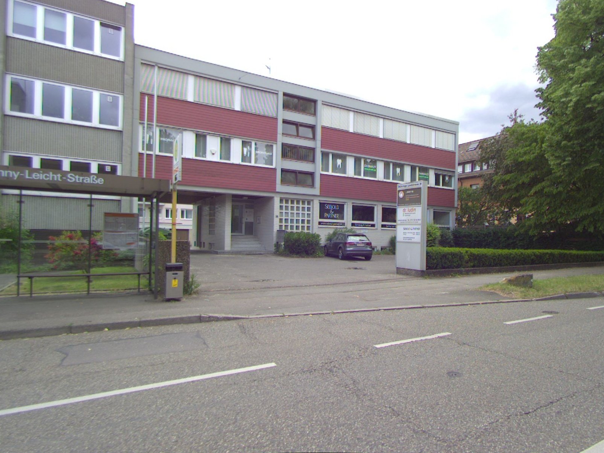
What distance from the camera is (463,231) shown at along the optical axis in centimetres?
2909

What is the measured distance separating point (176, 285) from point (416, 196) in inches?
325

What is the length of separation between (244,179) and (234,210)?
13.7 ft

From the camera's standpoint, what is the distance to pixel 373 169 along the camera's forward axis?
2689 cm

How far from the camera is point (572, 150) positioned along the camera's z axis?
1640cm

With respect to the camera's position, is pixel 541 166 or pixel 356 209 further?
pixel 356 209

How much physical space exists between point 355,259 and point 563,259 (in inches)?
389

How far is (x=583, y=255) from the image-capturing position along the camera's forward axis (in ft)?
59.2

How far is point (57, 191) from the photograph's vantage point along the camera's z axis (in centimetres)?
859

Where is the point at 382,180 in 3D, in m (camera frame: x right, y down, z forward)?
(5.93, -3.23, 27.00)

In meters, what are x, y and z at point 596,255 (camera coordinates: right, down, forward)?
(15.82, 1.49, 19.15)

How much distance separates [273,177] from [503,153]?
15.3 metres

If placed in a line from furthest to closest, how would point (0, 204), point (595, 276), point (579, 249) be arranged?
1. point (579, 249)
2. point (0, 204)
3. point (595, 276)

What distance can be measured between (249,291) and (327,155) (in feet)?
56.0

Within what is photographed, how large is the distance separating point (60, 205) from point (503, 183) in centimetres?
2476

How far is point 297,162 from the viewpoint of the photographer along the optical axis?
2400 centimetres

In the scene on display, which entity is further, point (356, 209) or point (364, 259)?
point (356, 209)

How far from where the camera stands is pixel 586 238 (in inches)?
845

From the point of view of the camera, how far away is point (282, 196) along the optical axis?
77.9ft

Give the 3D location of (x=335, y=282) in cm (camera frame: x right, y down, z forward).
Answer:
(99, 158, 1092)

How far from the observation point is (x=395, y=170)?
91.2 feet

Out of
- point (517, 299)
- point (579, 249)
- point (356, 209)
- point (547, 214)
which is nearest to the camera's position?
point (517, 299)

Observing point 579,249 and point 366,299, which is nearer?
point 366,299
